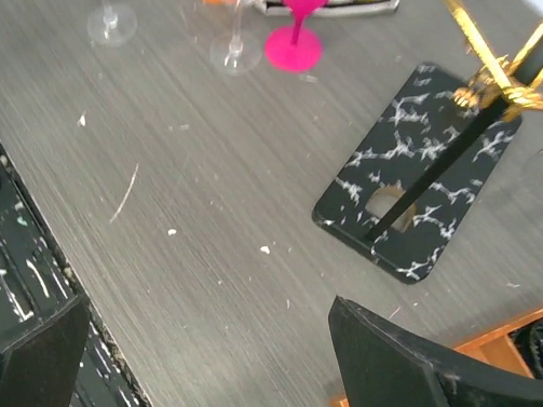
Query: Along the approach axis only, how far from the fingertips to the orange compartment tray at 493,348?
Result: ~11.3 cm.
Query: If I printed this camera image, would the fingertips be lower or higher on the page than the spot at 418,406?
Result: Higher.
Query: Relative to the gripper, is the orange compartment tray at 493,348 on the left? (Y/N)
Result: N.
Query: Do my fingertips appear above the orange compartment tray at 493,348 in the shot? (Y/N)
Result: Y.
